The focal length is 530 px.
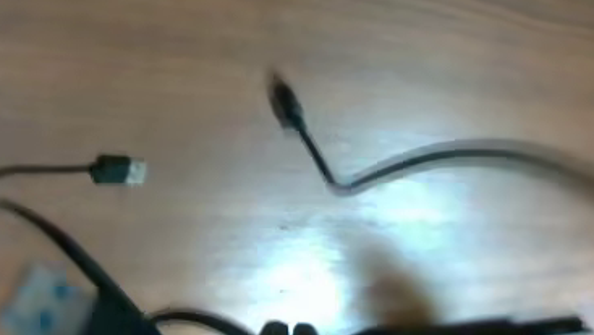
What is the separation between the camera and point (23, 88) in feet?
1.052

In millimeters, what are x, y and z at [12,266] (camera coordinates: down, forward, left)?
(68, 364, 197)

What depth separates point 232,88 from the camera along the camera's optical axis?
0.365 metres

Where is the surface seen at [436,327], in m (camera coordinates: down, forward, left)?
(0.166, 0.543, -0.144)

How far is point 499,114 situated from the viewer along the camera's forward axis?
17.93 inches

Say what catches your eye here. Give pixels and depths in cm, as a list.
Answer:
- loose plug [118, 170]: 36.2 cm

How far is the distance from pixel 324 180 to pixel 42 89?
212 mm

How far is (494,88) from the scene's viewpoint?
442 millimetres

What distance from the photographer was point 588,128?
0.500 meters

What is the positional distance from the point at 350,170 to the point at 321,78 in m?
0.084

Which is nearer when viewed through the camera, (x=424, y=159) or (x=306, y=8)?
(x=306, y=8)

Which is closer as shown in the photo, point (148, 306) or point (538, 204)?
point (148, 306)

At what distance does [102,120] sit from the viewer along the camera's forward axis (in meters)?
0.344

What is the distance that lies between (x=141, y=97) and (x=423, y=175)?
0.799 feet

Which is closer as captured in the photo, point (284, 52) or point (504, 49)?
point (284, 52)

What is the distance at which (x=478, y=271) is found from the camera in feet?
1.737

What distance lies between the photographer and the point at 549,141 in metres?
0.490

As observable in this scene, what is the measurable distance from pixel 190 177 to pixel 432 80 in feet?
0.670
